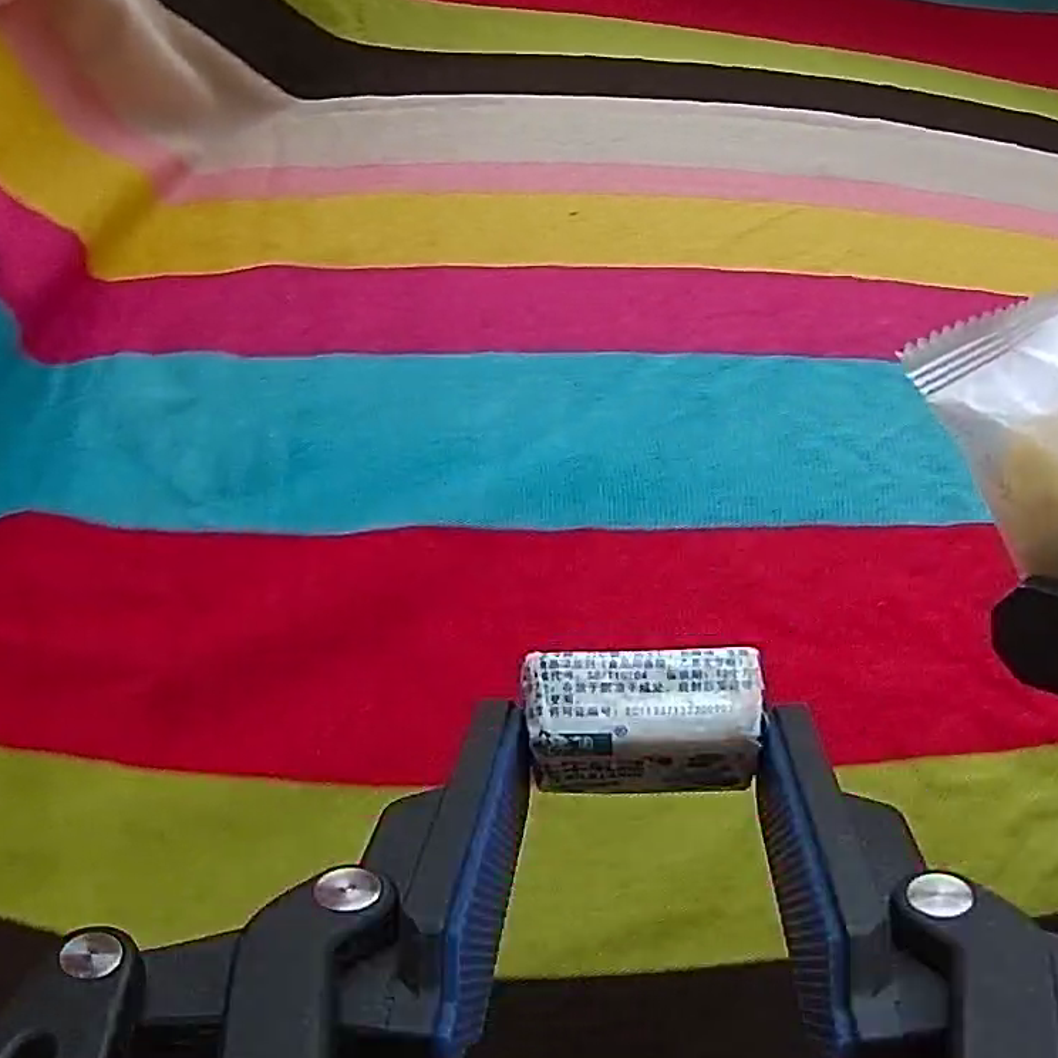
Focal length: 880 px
the small wrapped candy end-to-end length: 3 cm
the small wrapped candy est. width: 2 cm
the small wrapped candy distance to camera: 11 cm
